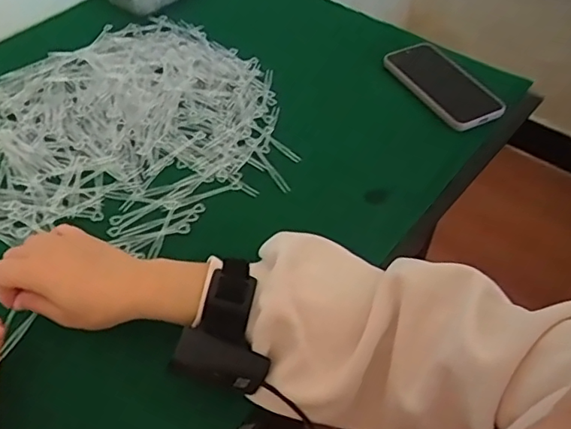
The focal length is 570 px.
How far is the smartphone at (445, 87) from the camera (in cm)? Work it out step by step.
Edges: (398, 49), (486, 122)
True size parallel to the image plane ≈ 14.6 cm
Size in pixels = √((486 − 398)² + (122 − 49)²) = 114 px
Depth = focal length × true size / size in pixels = 570 × 14.6 / 114 = 73.0 cm
